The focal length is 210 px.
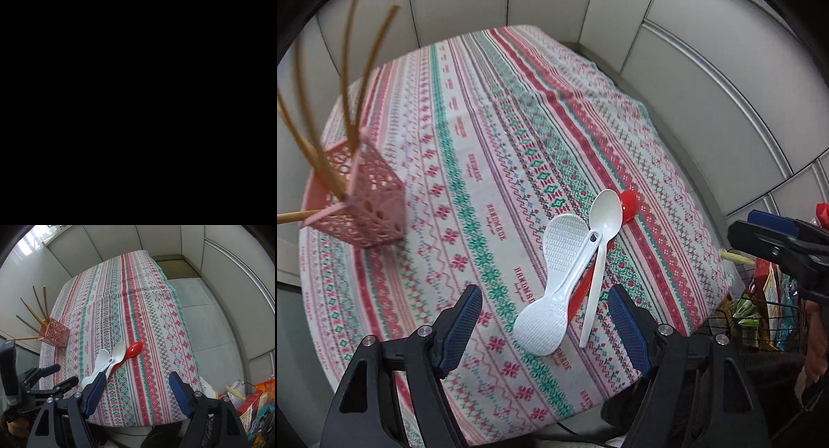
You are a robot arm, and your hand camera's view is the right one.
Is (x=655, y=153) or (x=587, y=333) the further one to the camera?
(x=655, y=153)

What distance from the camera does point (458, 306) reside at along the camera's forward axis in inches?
3.58

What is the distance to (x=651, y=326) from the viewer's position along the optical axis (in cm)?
7.7

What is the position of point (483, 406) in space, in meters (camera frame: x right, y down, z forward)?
(-0.063, 0.173, 0.150)

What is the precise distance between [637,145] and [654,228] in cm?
12.5

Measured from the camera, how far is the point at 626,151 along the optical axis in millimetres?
261

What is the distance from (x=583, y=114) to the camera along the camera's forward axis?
27.3 cm

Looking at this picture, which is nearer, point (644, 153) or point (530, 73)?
point (644, 153)

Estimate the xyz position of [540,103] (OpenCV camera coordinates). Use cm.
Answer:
(-0.8, -19.0, 26.8)

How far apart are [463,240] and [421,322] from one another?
3.76 inches

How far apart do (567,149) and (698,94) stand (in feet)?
2.032

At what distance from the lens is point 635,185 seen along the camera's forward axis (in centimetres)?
24.7

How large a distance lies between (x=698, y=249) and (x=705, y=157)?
0.542m

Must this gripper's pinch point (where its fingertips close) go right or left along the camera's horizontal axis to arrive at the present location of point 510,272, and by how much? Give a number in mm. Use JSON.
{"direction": "left", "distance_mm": 34}

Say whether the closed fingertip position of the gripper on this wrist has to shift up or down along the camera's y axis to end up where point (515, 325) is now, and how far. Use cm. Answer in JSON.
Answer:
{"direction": "down", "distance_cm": 5.2}

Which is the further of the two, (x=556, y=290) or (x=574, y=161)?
(x=574, y=161)

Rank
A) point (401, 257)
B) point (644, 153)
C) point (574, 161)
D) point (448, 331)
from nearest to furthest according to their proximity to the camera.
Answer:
point (448, 331)
point (401, 257)
point (574, 161)
point (644, 153)

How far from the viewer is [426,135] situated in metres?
0.230

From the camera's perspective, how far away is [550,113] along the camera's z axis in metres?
0.264

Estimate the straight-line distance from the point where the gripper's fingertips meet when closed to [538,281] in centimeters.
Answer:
7.1

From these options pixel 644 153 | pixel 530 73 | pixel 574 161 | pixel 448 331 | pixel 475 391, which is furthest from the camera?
pixel 530 73

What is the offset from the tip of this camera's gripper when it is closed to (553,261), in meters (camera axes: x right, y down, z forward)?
(0.006, -0.007, 0.075)

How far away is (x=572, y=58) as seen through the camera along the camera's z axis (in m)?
0.335

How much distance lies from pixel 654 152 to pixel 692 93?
513 mm

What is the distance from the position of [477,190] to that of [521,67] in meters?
0.276

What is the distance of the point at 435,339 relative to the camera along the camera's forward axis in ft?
0.226

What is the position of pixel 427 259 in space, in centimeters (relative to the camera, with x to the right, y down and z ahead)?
(-12.1, 2.7, 19.0)
